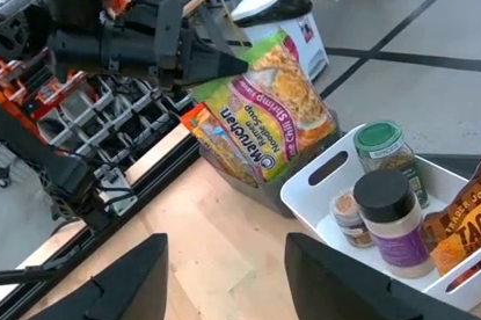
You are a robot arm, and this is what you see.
the taco seasoning sachet at (478, 223) along-axis offset from fingertips = 0.158 meters
the taco seasoning sachet at (478, 223) lateral side vs the fingertips = right
